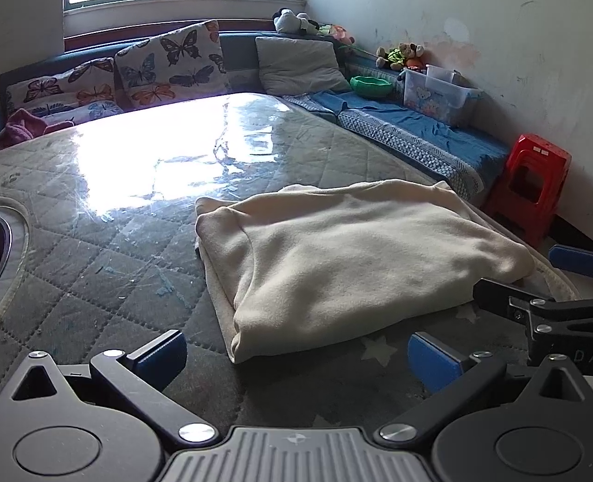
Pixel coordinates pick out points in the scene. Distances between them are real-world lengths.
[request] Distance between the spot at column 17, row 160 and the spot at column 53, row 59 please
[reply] 1.51 m
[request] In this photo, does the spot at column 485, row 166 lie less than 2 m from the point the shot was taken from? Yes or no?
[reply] yes
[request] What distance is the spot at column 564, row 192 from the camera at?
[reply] 1.49 m
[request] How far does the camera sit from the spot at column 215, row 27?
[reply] 1.68 m
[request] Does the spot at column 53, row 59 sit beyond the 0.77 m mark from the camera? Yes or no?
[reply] yes
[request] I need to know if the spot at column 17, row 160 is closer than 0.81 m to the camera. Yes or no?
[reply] yes
